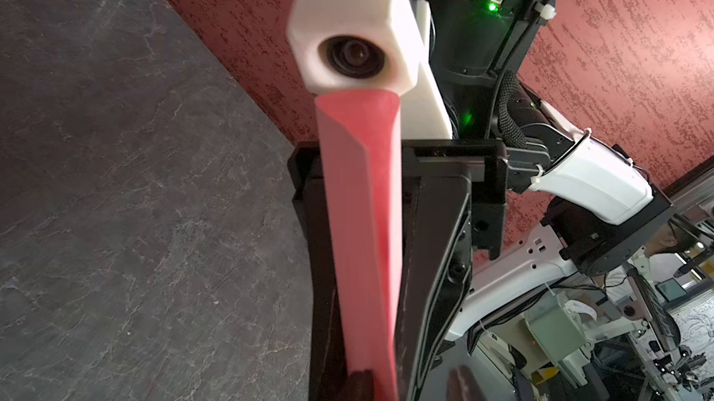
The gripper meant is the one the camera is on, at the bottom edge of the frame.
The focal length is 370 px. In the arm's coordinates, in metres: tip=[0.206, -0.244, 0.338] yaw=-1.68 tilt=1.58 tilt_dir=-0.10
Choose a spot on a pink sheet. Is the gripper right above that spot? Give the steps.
Pink sheet: pixel (362, 220)
Where the gripper would land: (395, 394)
Offset right in the image ≈ -0.036 m
Offset up in the image ≈ 0.016 m
Image right, in the arm's axes = (cos(yaw), sin(yaw)) = (cos(-1.68), sin(-1.68)) = (-0.109, -0.994)
Image up, in the arm's axes = (-sin(yaw), cos(yaw)) = (0.994, -0.109)
Move = offset right × image right + offset up × image up = -0.036 × (-0.109, -0.994) + 0.016 × (0.994, -0.109) = (0.020, 0.034) m
New position = tip + move = (0.206, -0.244) + (0.020, 0.034) = (0.226, -0.210) m
Length of the move = √(0.020² + 0.034²) = 0.039 m
Lined up (within 0.02 m)? 0.039 ≥ 0.02, so no
